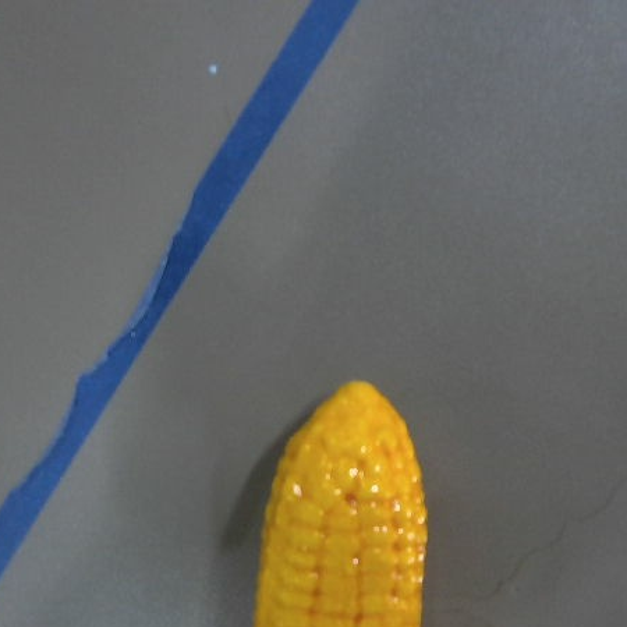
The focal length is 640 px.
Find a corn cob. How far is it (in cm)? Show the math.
Location: (344, 525)
Opposite edges: (264, 522), (426, 532)
Size in the image = √((426 - 264)² + (532 - 522)²) = 162 px
Physical size ≈ 3.8 cm
Distance from the camera = focal length × physical size / size in the image = 640 × 3.8 / 162 = 15.0 cm
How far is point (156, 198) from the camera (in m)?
0.166
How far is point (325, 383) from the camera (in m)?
0.170
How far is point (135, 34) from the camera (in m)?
0.162
